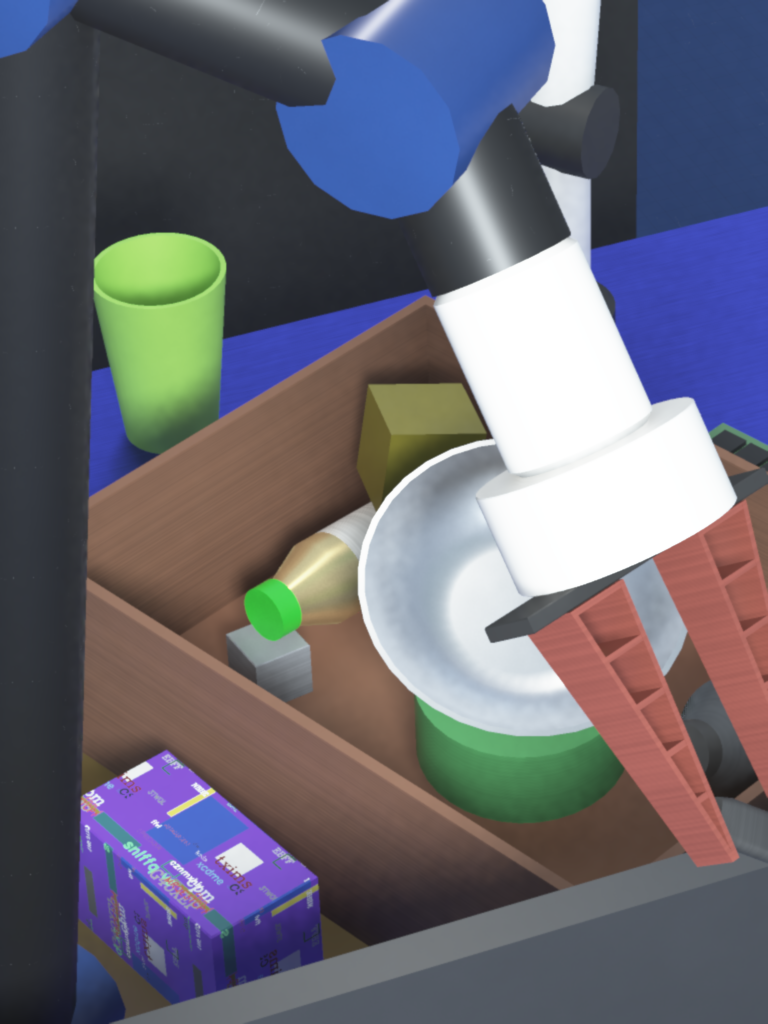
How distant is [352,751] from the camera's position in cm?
160.6

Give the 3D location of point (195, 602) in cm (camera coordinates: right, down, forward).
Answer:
(-10.2, 4.9, 186.1)

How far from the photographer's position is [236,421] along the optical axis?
182.2 cm

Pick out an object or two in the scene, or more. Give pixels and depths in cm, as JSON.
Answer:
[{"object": "box", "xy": [191, 885], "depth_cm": 160.4}, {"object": "cube", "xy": [411, 431], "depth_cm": 179.4}]

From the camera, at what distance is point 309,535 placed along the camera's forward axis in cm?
191.1

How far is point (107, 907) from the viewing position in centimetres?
166.0

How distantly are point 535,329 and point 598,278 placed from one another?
99.2 centimetres

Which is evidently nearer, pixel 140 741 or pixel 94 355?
pixel 140 741

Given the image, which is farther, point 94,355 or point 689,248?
point 94,355

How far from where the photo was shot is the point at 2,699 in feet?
4.300

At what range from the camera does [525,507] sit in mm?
1149

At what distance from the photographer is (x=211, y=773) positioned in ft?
5.598

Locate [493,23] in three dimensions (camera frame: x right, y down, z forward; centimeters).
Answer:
(3.6, -16.3, 114.3)

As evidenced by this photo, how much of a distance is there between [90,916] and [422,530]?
0.828ft

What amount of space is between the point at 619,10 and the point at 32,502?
4.057ft

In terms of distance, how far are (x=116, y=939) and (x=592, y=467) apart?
608mm

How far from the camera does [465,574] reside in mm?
1720
